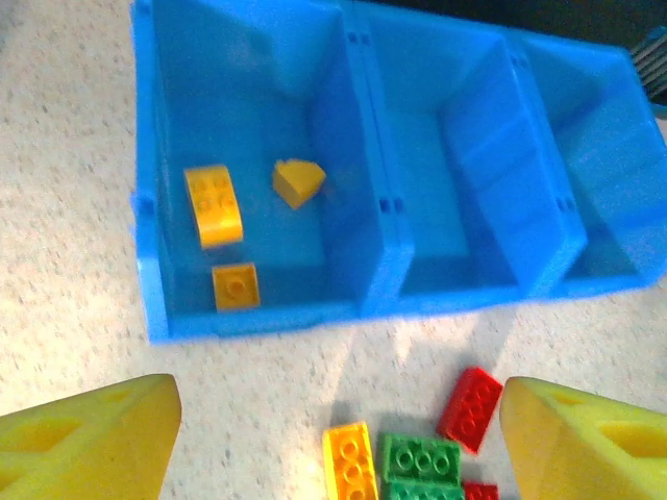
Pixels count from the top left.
pixel (545, 378) vs the speckled tabletop at (63, 240) farther	pixel (545, 378)
the translucent blue plastic bin at (370, 125) camera depth	27.9 cm
pixel (511, 273)-the orange brick at (349, 463) closer to camera	the orange brick at (349, 463)
pixel (242, 93) depth from viewpoint	36.8 cm
measured depth of pixel (487, 132)	37.9 cm
direct distance pixel (545, 378)–the speckled tabletop at (63, 240)	44.1 cm
depth of pixel (202, 466)	28.5 cm
